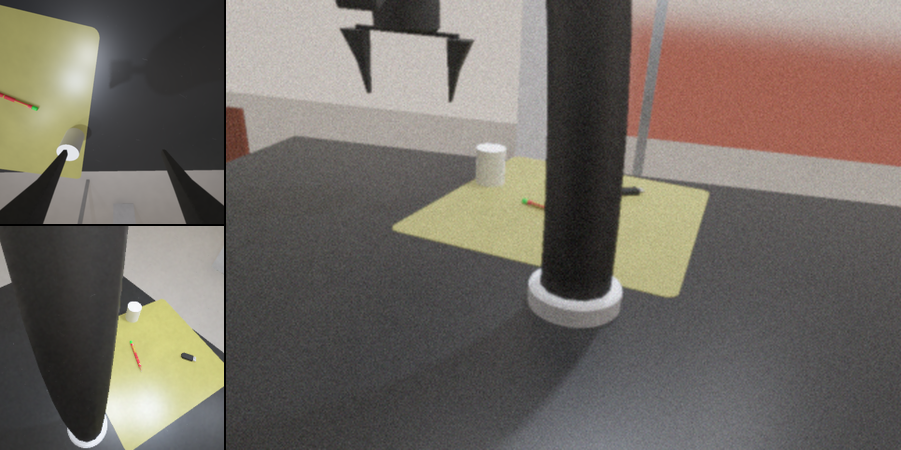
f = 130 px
1. Camera-to-cylinder located at (72, 143) range (centimetres)? Just the number.
25.6
2. Tell me which of pixel (104, 195) and the pen located at (11, 99) sits nearer to the lens.
pen located at (11, 99)
3. Which object lies further away from the lens, pixel (132, 72) or pixel (122, 202)?
pixel (122, 202)
4. How much distance lies between the pen located at (11, 99) and the cylinder located at (72, 143), point to point (centimetres)? Just the number.
14.4
5. Is pixel (9, 189) more distant from the camera than 300cm? (yes/no)
No.
6. Is pixel (150, 143) more distant from the camera than 70cm? (yes/no)
No.
